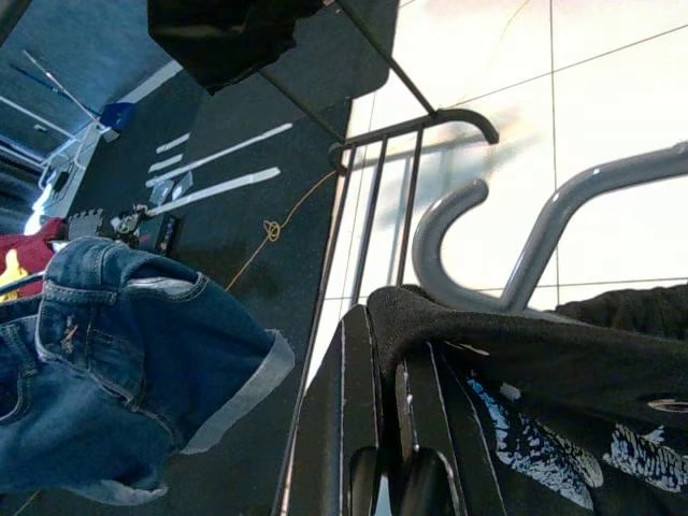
The scene depth at the point at x=203, y=33 is 26.9 inches.
The 3D distance between the point at x=517, y=102 and the point at x=224, y=372 comes to 40.4 inches.
A string stretched from the point at x=648, y=461 to the point at x=98, y=417 would measure 16.0 inches.
Of the point at x=648, y=461 and the point at x=517, y=102, the camera is closer to the point at x=648, y=461.
The camera sees the point at x=98, y=417 at a depth of 14.9 inches.
The distance of the point at x=203, y=33 from the point at x=546, y=124 is about 31.0 inches.
